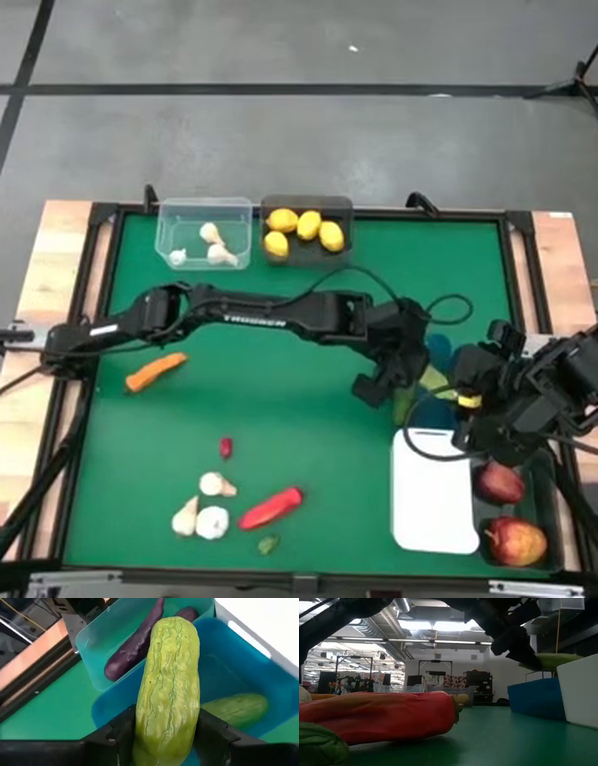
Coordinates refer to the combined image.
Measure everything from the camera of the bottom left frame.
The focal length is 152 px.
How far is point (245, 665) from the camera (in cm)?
18.8
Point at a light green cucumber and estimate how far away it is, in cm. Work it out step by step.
Pixel: (168, 677)
Opposite edges: (139, 689), (199, 694)
Size in pixels = √((199 - 139)² + (694 - 689)²) = 60 px
Physical size ≈ 3.5 cm
Depth = focal length × physical size / size in pixels = 152 × 3.5 / 60 = 8.9 cm
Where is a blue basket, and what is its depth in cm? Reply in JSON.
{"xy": [224, 668], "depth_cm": 21.2}
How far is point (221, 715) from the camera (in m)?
0.174
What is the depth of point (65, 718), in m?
0.270
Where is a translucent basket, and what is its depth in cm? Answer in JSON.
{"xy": [101, 640], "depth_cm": 26.6}
